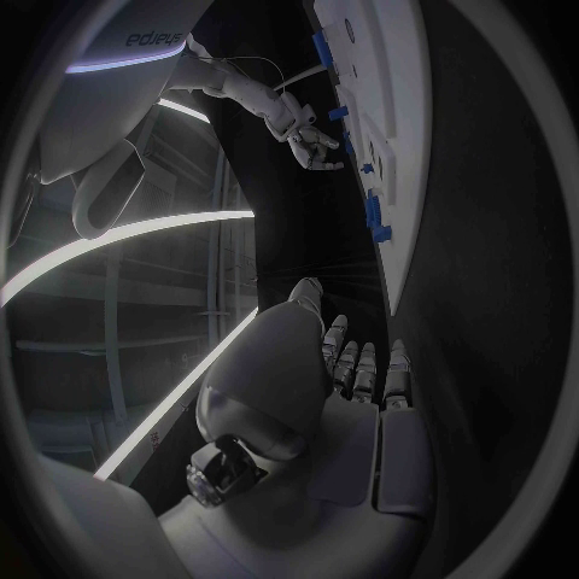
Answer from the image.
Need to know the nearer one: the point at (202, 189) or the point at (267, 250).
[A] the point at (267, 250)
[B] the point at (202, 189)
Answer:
A
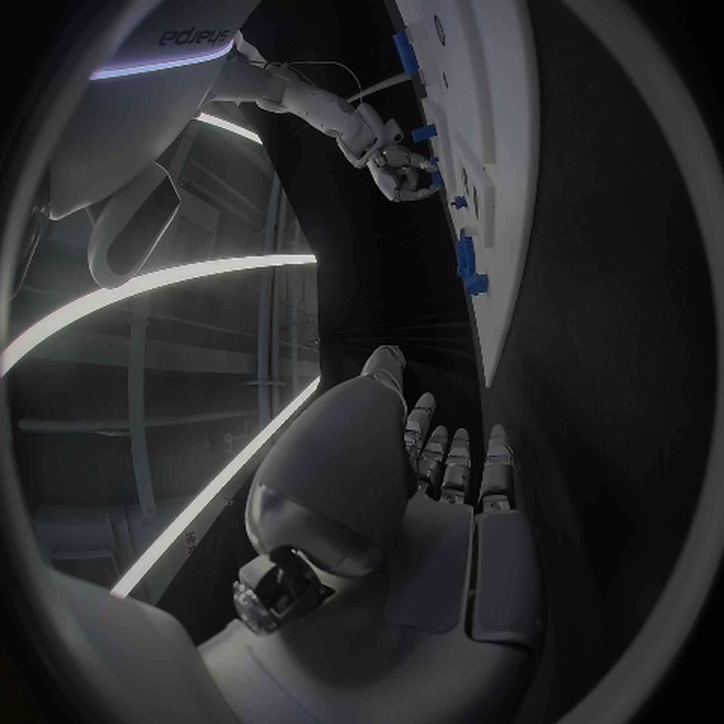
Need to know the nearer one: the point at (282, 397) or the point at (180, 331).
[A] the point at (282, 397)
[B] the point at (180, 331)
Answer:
B
